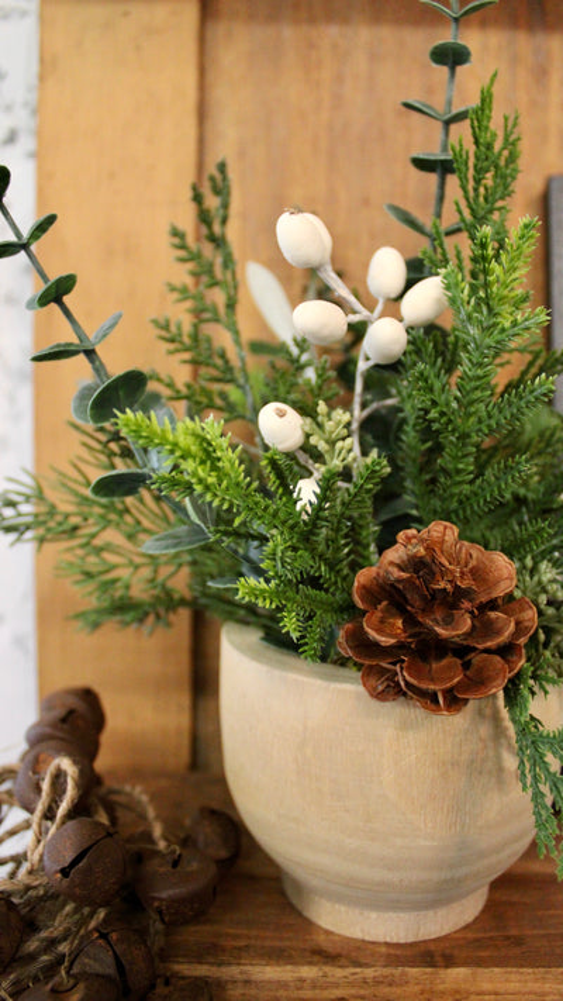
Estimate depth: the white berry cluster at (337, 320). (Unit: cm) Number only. 37
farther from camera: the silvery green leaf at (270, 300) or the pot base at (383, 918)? silvery green leaf
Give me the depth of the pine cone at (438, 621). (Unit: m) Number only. 0.34
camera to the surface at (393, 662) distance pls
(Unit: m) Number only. 0.35
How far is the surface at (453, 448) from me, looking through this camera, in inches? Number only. 14
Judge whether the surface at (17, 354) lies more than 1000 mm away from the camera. no
